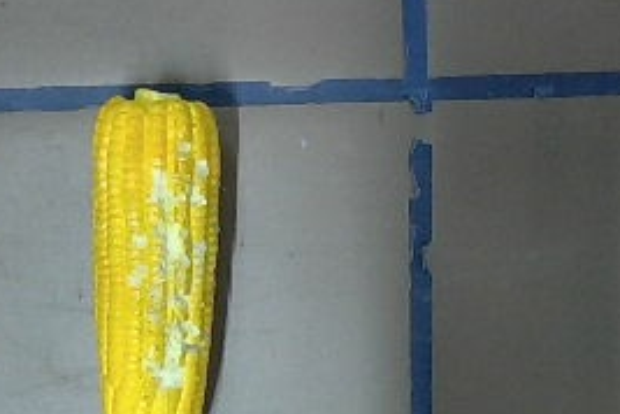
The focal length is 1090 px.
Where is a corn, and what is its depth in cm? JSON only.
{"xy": [154, 208], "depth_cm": 42.5}
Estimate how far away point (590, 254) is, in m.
0.474
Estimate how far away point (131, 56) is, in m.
0.458
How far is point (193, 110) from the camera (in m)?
0.430
